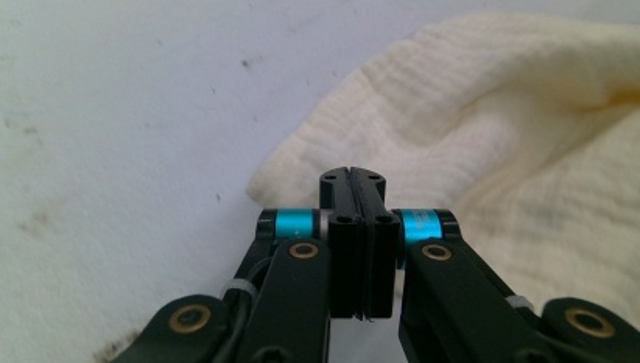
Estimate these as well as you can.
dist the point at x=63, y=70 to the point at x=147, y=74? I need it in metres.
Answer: 0.048
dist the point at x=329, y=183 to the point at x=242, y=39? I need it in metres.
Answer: 0.150
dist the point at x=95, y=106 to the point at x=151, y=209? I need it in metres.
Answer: 0.075
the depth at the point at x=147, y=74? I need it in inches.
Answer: 7.5
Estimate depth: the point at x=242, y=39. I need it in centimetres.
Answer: 20.9
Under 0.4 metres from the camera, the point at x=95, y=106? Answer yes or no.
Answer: yes
